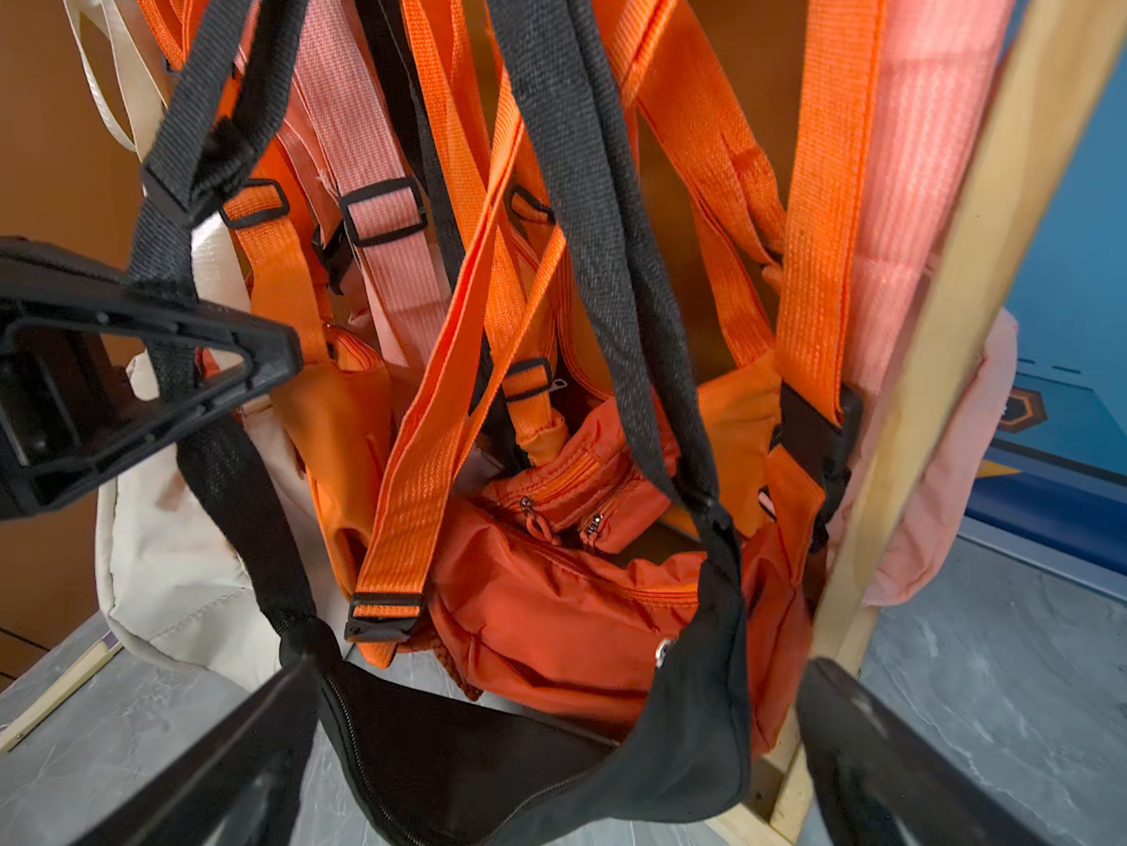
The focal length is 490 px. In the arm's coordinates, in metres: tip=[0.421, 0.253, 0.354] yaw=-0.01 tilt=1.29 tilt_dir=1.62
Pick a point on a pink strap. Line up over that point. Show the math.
Pink strap: pixel (337, 94)
Where the gripper would land: below the image
Gap right in the image ≈ -0.105 m
Gap up in the image ≈ 0.249 m
Image right, in the arm's axes = (cos(yaw), sin(yaw)) = (cos(-0.01), sin(-0.01)) = (1.000, -0.010)
Image up, in the arm's axes = (-sin(yaw), cos(yaw)) = (0.010, 1.000)
Move = gap right × image right + gap up × image up = -0.105 × (1.000, -0.010) + 0.249 × (0.010, 1.000) = (-0.103, 0.250) m
Goal = tip + move = (0.421, 0.253) + (-0.103, 0.250) = (0.318, 0.503) m
Length of the move = √((-0.103)² + 0.250²) = 0.270 m
Lined up before the move (within 0.02 m)? 0.270 ≥ 0.02, so no
